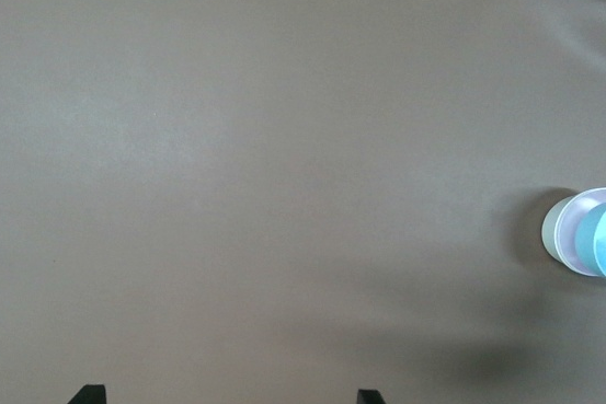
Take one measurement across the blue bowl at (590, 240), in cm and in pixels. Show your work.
Real span ~ 8.0 cm
Edges: (590, 210), (590, 269)
Span in pixels = 269 - 210 = 59 px
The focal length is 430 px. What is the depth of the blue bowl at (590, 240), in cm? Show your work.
Depth = focal length * real span / span in pixels = 430 * 8.0 / 59 = 58.3 cm
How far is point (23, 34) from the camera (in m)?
0.58
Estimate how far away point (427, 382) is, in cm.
64.6
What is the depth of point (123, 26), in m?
0.58
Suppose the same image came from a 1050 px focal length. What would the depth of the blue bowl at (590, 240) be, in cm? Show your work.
Depth = focal length * real span / span in pixels = 1050 * 8.0 / 59 = 142.4 cm
